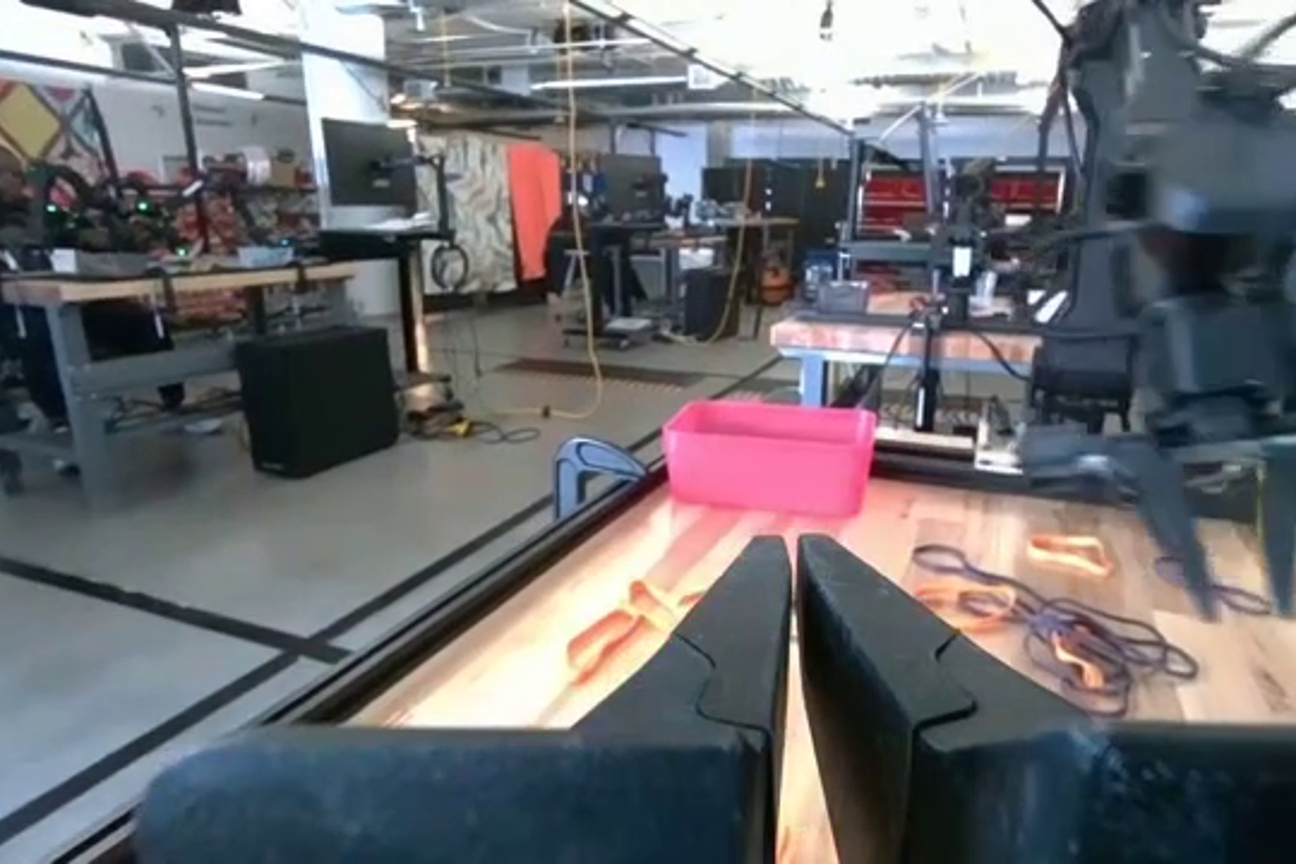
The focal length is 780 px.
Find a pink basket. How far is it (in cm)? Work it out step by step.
Pixel: (762, 457)
Edge pixels: (667, 451), (870, 464)
Size in pixels = √((870 - 667)² + (464 - 451)²) = 203 px
Actual size ≈ 17.5 cm
Depth = focal length · actual size / size in pixels = 780 · 17.5 / 203 = 67.2 cm
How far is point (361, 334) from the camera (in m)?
3.50
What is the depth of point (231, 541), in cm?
267.4
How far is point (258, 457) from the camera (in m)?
3.38
